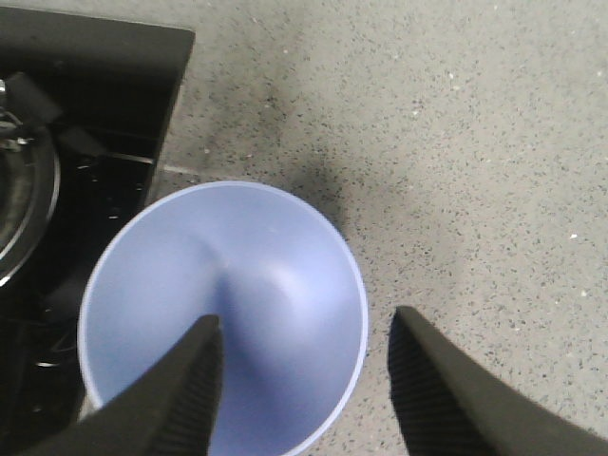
Calculate the distance from the spot at pixel (431, 238) to the spot at pixel (58, 218).
(A) 38 inches
(B) 10 inches
(C) 20 inches
(B) 10 inches
Of the spot at pixel (26, 410) and the spot at pixel (73, 109), which one is farther from the camera?
(A) the spot at pixel (73, 109)
(B) the spot at pixel (26, 410)
(A) the spot at pixel (73, 109)
Given 22 inches, is the spot at pixel (58, 218) nearer the camera than that?
(A) Yes
(B) No
(A) Yes
distance from the spot at pixel (67, 150) to the spot at pixel (570, 47)?
(A) 107 inches
(B) 29 inches
(C) 56 inches
(D) 15 inches
(D) 15 inches
How far would I have to move to get from the spot at pixel (73, 109) to the spot at pixel (457, 170) in a straight line?
(A) 7 inches
(B) 11 inches
(C) 4 inches
(D) 19 inches
(B) 11 inches
I want to know how far the spot at pixel (431, 238) is from the camera.
(A) 12 inches
(B) 18 inches
(C) 9 inches
(D) 25 inches
(A) 12 inches
What's the camera depth reading for the spot at pixel (570, 47)?
(A) 14 inches
(B) 23 inches
(A) 14 inches
For this image, determine the depth of the spot at pixel (67, 150).
(A) 22 inches
(B) 35 inches
(C) 14 inches
(C) 14 inches
